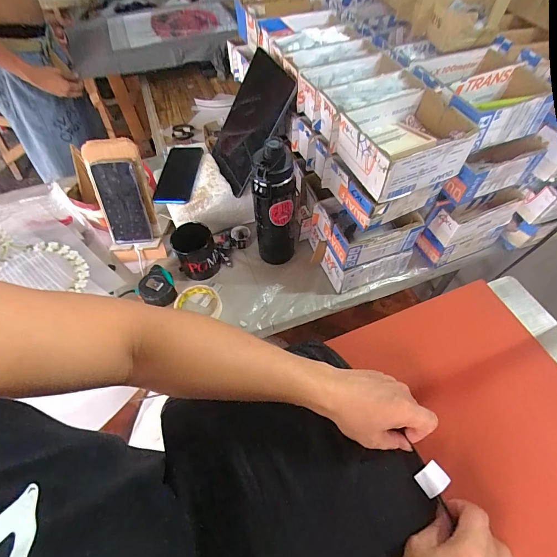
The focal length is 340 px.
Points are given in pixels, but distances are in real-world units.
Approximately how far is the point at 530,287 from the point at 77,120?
154.1 cm

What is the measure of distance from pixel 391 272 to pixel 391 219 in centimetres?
16.3

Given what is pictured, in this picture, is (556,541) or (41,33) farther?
(41,33)

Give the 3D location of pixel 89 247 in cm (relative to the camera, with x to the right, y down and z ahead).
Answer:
(-43.1, -7.0, 78.4)

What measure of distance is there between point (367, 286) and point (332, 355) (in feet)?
0.87

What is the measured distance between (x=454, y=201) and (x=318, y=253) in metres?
0.28

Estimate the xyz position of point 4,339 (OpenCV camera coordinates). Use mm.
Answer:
(-179, 40, 227)

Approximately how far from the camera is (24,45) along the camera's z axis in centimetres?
110.4

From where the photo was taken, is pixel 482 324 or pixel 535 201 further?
pixel 535 201

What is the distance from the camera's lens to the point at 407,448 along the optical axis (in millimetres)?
407

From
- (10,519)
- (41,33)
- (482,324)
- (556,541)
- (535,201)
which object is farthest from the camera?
(41,33)

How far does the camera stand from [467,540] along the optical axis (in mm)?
311

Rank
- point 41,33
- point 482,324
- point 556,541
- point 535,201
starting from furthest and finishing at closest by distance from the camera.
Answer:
point 41,33 > point 535,201 > point 482,324 > point 556,541

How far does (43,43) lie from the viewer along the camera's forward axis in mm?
1106

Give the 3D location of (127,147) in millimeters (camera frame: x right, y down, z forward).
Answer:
(-293, -255, 662)

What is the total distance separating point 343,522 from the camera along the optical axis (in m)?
0.40

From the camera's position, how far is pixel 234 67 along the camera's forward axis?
0.84m

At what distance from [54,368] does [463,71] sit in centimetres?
78.0

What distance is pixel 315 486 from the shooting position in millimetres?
416

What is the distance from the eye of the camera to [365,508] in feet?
1.31

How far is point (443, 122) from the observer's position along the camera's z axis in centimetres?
53.5

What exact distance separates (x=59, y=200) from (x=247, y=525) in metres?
0.88

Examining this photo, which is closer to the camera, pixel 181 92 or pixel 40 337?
pixel 40 337
